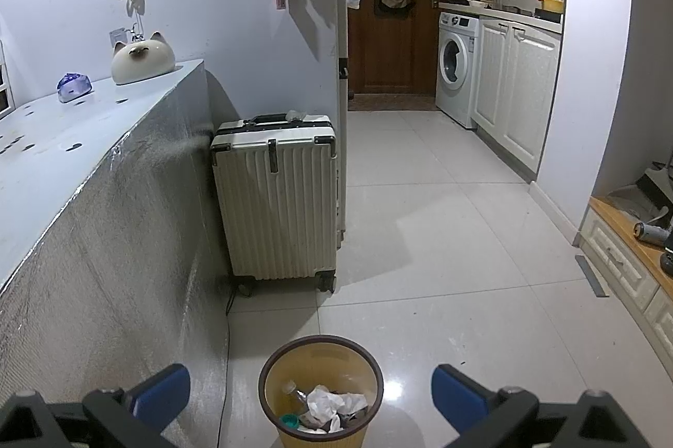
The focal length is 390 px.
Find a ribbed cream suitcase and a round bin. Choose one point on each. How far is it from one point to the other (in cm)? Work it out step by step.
Ribbed cream suitcase: at (275, 169), depth ≈ 102.2 cm
Round bin: at (335, 363), depth ≈ 86.4 cm
Difference across the image ≈ 51.2 cm
Depth difference = 102.2 − 86.4 = 15.8 cm
Straight-line distance = √(difference across the image² + depth difference²) = √(51.2² + 15.8²) = 53.6 cm
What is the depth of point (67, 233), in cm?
34.2
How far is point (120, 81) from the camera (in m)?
0.83
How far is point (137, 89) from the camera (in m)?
0.76
